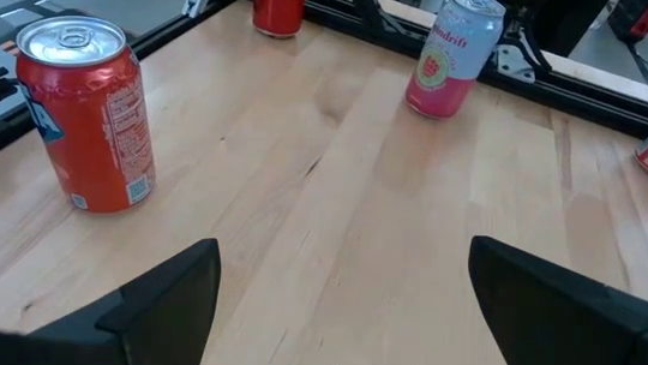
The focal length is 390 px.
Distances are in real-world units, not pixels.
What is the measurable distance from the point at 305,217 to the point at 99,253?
0.497 ft

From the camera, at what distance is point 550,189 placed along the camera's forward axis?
408mm

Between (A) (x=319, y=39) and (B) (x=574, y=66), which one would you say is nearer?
(A) (x=319, y=39)

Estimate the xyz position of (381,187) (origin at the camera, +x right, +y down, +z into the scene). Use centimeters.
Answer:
(5.1, 0.5, 35.5)

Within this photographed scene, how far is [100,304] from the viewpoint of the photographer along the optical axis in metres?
0.067

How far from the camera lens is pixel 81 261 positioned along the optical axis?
244 millimetres

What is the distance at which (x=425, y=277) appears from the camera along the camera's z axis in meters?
0.297

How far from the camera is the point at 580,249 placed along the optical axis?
1.167ft

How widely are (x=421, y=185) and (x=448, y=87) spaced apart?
0.405 feet

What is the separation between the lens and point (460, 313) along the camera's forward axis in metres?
0.282

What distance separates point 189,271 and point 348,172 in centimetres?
28.4

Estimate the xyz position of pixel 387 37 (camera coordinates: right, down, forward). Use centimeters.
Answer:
(8.6, -20.0, 54.8)

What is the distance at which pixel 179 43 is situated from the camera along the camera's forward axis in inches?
17.80

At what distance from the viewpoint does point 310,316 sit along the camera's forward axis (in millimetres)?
255

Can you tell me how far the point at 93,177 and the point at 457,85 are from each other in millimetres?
356

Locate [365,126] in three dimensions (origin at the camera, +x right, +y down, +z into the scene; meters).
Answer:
(0.043, -0.059, 0.417)

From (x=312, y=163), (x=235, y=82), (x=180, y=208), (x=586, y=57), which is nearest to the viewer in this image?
(x=180, y=208)

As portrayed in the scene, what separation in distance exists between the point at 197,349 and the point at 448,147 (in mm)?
379

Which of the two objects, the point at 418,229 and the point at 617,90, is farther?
the point at 617,90

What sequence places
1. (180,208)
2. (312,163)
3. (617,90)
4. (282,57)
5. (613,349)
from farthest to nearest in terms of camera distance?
(617,90)
(282,57)
(312,163)
(180,208)
(613,349)

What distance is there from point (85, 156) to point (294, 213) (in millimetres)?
154

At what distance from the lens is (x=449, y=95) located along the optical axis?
1.409ft

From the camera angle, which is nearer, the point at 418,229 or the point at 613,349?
the point at 613,349
